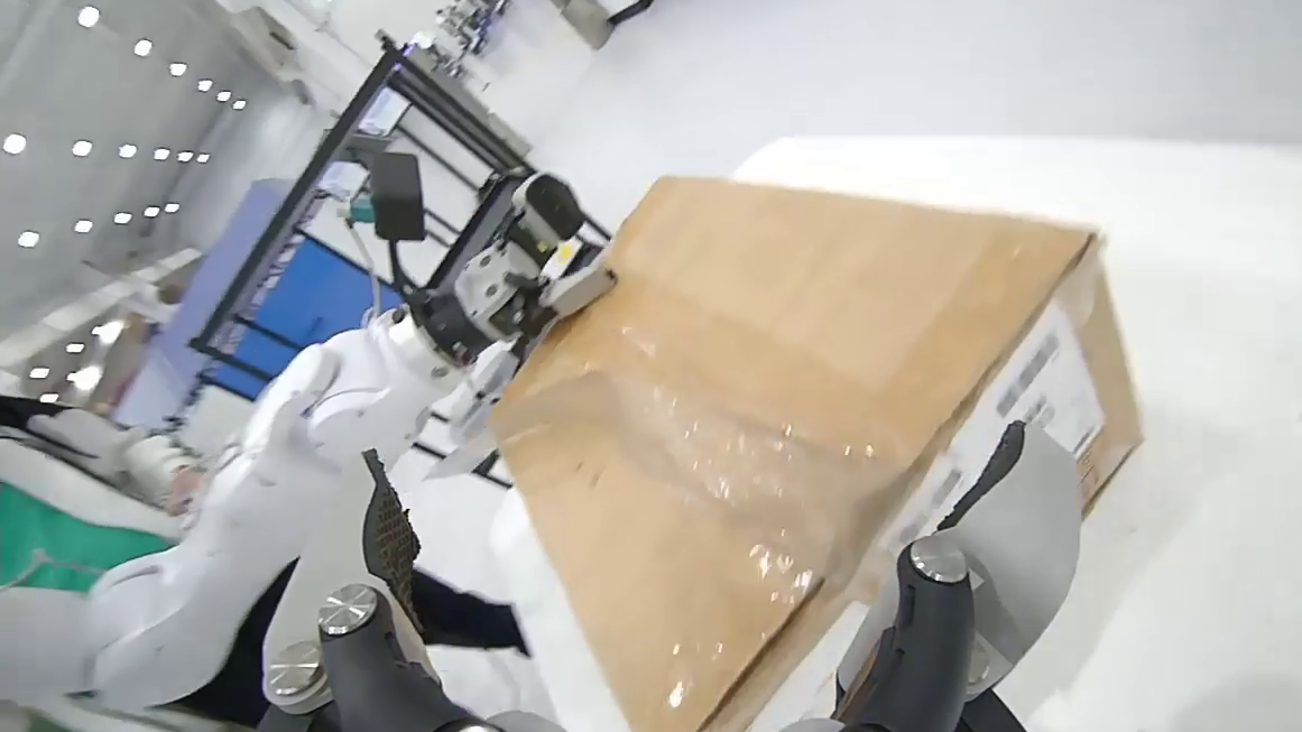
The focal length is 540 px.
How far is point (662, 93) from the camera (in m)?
2.855
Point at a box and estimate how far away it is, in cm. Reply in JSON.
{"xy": [794, 376], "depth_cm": 23.7}
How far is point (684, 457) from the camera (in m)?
0.264
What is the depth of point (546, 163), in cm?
376.4
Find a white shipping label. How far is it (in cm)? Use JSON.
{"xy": [1044, 383], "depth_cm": 19.5}
